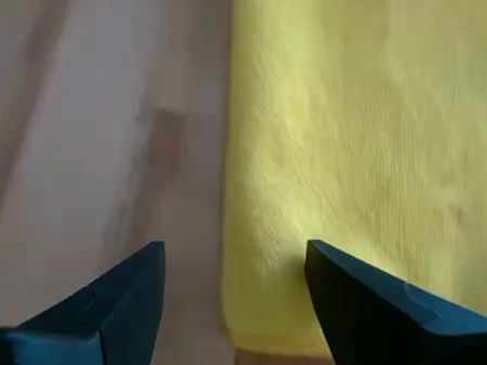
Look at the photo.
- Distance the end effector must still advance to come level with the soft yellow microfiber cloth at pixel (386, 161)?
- 1.3 in
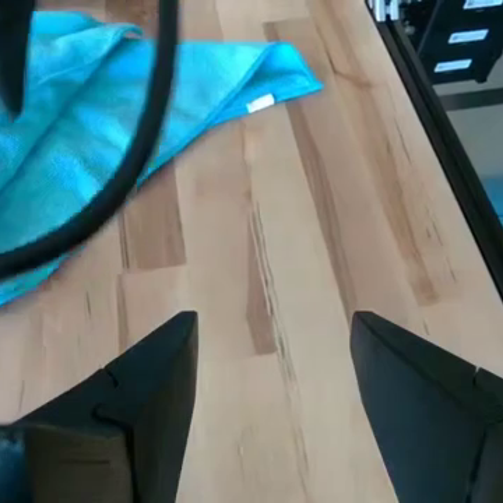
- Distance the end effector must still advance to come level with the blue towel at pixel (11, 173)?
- 8.2 in
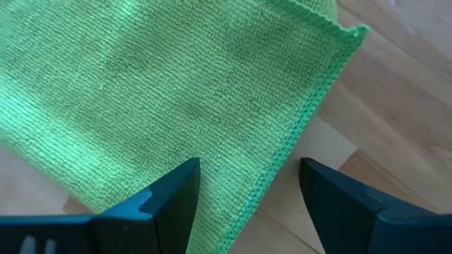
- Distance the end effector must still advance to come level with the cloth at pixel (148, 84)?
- 0.8 in
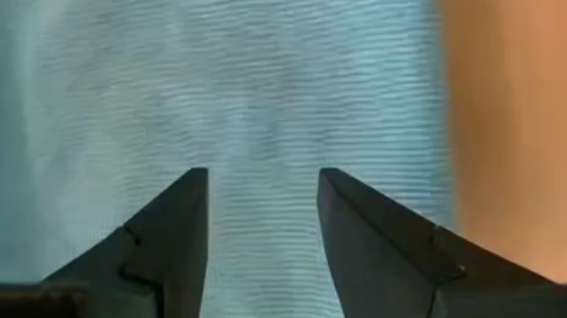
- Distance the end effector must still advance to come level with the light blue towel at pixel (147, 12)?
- 1.9 in
